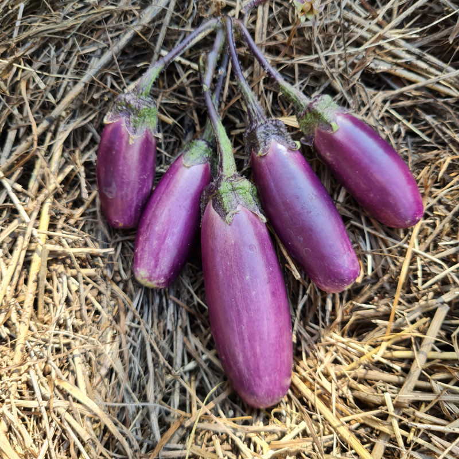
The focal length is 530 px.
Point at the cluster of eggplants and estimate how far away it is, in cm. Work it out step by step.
Position in the image: (243, 223)
Edge pixels: (100, 194), (418, 220)
Size in pixels = sqrt((418 - 100)**2 + (220 - 194)**2) = 319 px
Actual size ~ 17.0 cm
Distance from the camera = focal length * actual size / size in pixels = 530 * 17.0 / 319 = 28.2 cm
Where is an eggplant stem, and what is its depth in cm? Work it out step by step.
Position in the image: (212, 110)
Edge pixels: (218, 30), (225, 175)
Size in pixels = sqrt((225 - 218)**2 + (175 - 30)**2) = 145 px
Actual size ~ 8.2 cm
Distance from the camera = focal length * actual size / size in pixels = 530 * 8.2 / 145 = 30.0 cm
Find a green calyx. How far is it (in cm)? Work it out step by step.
Position in the image: (231, 197)
Edge pixels: (202, 193), (258, 201)
Size in pixels = sqrt((258 - 202)**2 + (201 - 193)**2) = 57 px
Actual size ~ 3.0 cm
Distance from the camera = focal length * actual size / size in pixels = 530 * 3.0 / 57 = 27.9 cm
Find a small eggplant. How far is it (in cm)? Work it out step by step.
Position in the image: (245, 294)
Edge pixels: (223, 179), (266, 406)
Size in pixels = sqrt((266 - 223)**2 + (406 - 179)**2) = 231 px
Actual size ~ 11.8 cm
Distance from the camera = focal length * actual size / size in pixels = 530 * 11.8 / 231 = 27.1 cm
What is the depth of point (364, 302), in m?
0.303
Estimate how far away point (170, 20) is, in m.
0.327
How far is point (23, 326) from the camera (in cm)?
27.6
